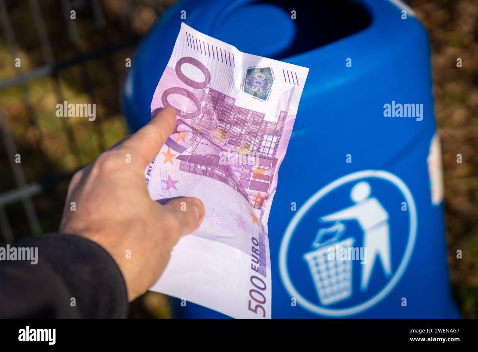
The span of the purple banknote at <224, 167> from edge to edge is 8 centimetres.
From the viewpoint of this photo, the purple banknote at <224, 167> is 46 centimetres away.
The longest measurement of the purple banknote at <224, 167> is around 16 centimetres.
